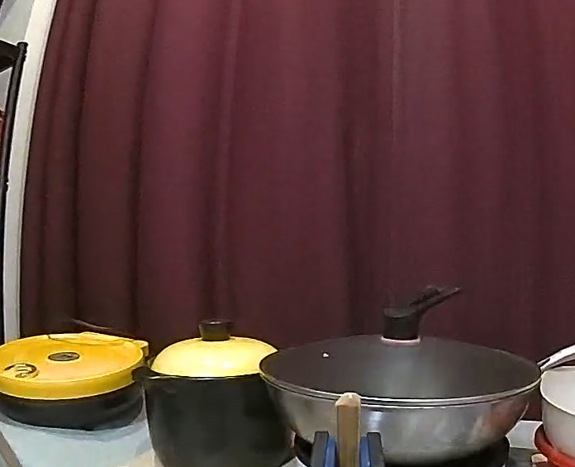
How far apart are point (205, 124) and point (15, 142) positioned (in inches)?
20.46

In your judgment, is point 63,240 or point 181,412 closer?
point 181,412

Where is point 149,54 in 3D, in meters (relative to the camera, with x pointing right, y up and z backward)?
(-0.348, 0.454, -1.195)

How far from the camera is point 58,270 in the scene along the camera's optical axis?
1.196m

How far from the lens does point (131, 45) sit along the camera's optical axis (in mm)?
1213

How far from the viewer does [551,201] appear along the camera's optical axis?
81.3cm

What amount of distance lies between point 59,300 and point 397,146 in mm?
886

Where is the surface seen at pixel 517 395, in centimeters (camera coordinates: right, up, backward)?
(22.3, -15.3, -44.0)

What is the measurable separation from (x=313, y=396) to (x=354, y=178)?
60.7cm

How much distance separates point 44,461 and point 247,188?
66.1cm

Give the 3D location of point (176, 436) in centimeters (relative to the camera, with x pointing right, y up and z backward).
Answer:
(-15.2, -26.1, -62.2)

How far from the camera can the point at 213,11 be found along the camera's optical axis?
112.7 cm

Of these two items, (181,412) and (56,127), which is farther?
(56,127)

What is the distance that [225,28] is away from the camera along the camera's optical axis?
112.7cm

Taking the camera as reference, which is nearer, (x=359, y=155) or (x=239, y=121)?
(x=359, y=155)

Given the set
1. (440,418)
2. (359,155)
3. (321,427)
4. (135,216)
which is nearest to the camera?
(440,418)

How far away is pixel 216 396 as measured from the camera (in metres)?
0.611

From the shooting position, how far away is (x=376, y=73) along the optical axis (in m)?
0.961

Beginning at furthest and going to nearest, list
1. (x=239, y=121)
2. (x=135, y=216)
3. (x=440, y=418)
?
(x=135, y=216) → (x=239, y=121) → (x=440, y=418)

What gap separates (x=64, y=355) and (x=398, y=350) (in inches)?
23.62

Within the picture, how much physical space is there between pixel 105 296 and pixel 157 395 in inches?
24.29

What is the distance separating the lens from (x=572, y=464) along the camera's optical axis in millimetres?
414

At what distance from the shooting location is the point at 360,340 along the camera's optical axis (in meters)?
0.592
